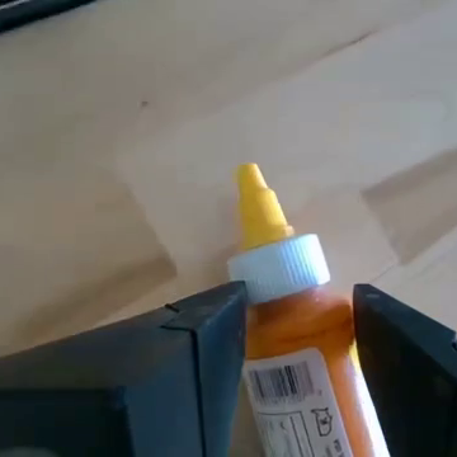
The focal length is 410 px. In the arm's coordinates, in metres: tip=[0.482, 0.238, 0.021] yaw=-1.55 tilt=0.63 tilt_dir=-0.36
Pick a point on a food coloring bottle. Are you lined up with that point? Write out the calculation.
Food coloring bottle: pixel (295, 349)
Going straight down, the gripper lands at: (304, 300)
Offset right in the picture ≈ -0.004 m
Offset up in the picture ≈ -0.013 m
Picture right, in the arm's axes = (cos(yaw), sin(yaw)) = (cos(-1.55), sin(-1.55)) = (0.021, -1.000)
Picture up, in the arm's axes = (-sin(yaw), cos(yaw)) = (1.000, 0.021)
Move = offset right × picture right + offset up × picture up = -0.004 × (0.021, -1.000) + (-0.013) × (1.000, 0.021) = (-0.013, 0.004) m
Goal = tip + move = (0.482, 0.238) + (-0.013, 0.004) = (0.469, 0.242) m
Length of the move = √((-0.013)² + 0.004²) = 0.014 m
Lined up (within 0.02 m)? 0.014 < 0.02, so yes
